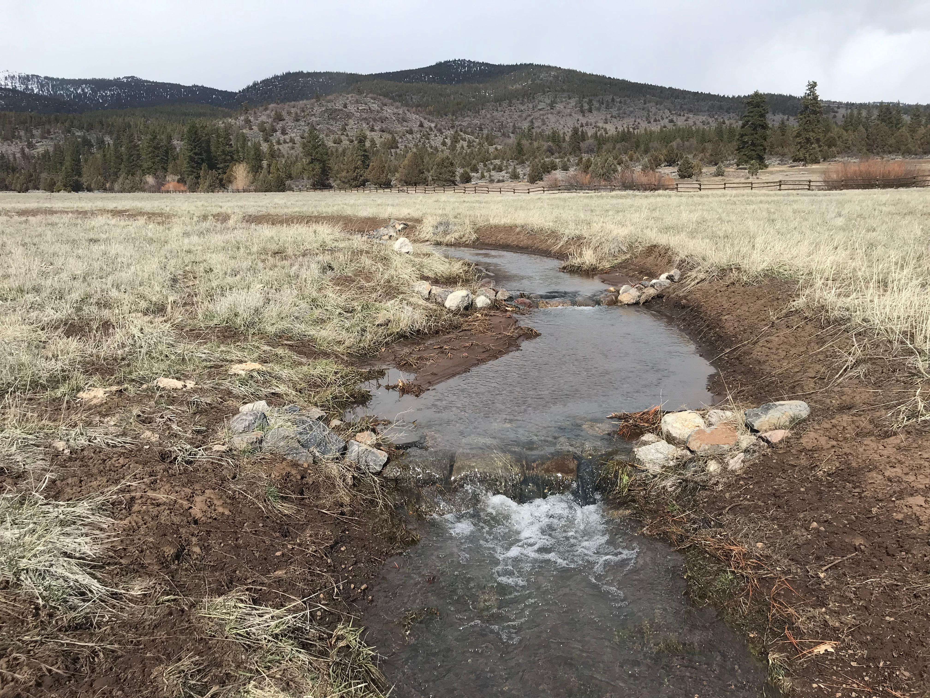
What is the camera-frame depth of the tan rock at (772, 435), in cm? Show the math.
Edges: (761, 438), (789, 431)
Real size across the line of sight ≈ 33.4 cm
Size in pixels = √((789 − 761)² + (438 − 431)²) = 29 px
Focal length ≈ 560 px
Distance from the camera = focal length × real size ÷ size in pixels = 560 × 33.4 ÷ 29 = 645.0 cm
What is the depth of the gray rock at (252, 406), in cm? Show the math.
Edges: (239, 407), (269, 407)
Real size across the line of sight ≈ 35.5 cm
Size in pixels = 269 − 239 = 30 px
Distance from the camera = focal length × real size ÷ size in pixels = 560 × 35.5 ÷ 30 = 662.7 cm
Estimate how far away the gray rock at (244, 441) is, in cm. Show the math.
Edges: (230, 442), (262, 438)
Real size across the line of sight ≈ 35.3 cm
Size in pixels = √((262 − 230)² + (442 − 438)²) = 32 px
Distance from the camera = focal length × real size ÷ size in pixels = 560 × 35.3 ÷ 32 = 617.8 cm
